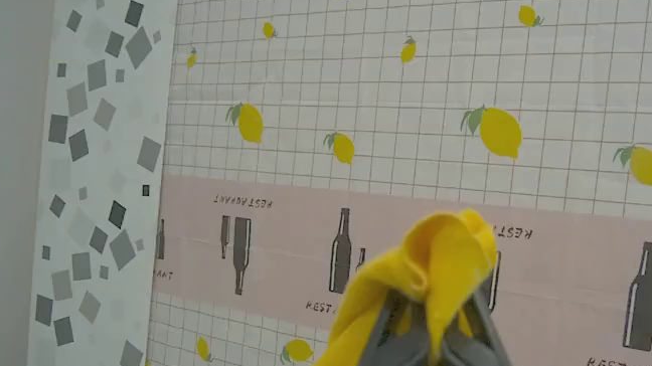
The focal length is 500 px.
Question: Camera-to-point at (71, 296) range? Measure in inches.
Answer: 60.2

Question: The point at (67, 205) or the point at (623, 46), farther from camera?
Answer: point at (67, 205)

Question: Say the depth of the point at (526, 115). Measure in inches.
Answer: 33.9

Question: Tell me how far it is between the point at (313, 153) and the point at (526, 115). Measure in inches.
Answer: 18.4

Question: From this vantage point, how far off is the point at (349, 100)? Measure in inches.
Answer: 42.3

Question: Judging from the image, how far is the point at (67, 205) from the point at (590, 58)? Measure in inches.
Answer: 56.6

Question: How far into the scene is the point at (590, 58), counting from the camera? Measure in inches.
Answer: 31.9

Question: From this vantage point, how far off is the point at (313, 153)? Measure in inches.
Answer: 43.9

